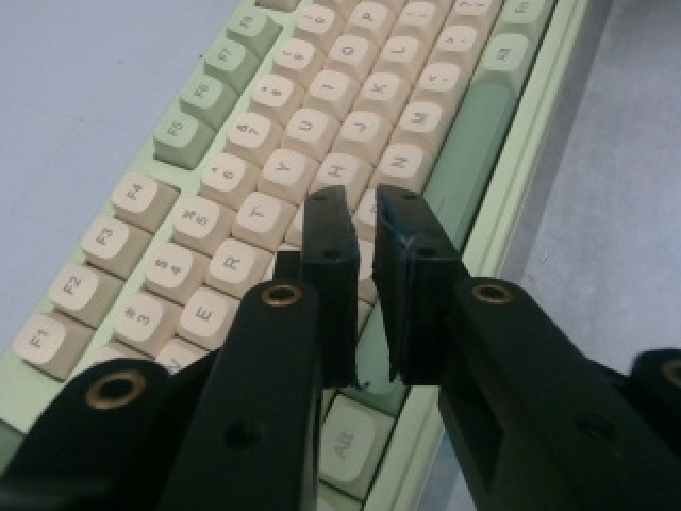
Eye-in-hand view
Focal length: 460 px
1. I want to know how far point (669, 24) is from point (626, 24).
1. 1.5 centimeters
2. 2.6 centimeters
1. 1.5 centimeters
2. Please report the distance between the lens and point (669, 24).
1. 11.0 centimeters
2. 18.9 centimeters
2. 18.9 centimeters
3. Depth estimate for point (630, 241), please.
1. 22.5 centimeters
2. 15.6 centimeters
2. 15.6 centimeters
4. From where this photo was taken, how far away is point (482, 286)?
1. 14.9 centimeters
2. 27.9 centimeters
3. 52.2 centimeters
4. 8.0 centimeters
4. 8.0 centimeters
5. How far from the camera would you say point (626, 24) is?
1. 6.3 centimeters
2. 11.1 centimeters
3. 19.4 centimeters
3. 19.4 centimeters
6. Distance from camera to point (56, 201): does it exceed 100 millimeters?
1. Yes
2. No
1. Yes
